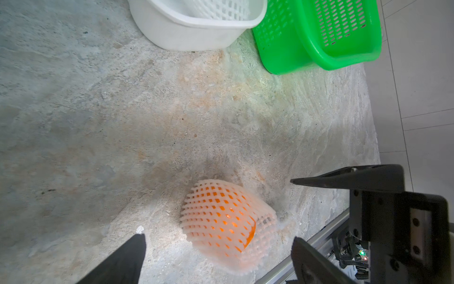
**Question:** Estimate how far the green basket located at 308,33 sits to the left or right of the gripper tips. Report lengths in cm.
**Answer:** right by 9.8

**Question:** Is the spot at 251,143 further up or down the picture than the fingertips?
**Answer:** up

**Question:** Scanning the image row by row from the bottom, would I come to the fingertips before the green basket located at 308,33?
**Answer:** yes

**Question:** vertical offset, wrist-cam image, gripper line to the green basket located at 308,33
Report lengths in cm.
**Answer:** up by 11.6

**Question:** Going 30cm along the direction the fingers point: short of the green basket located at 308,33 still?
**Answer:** no

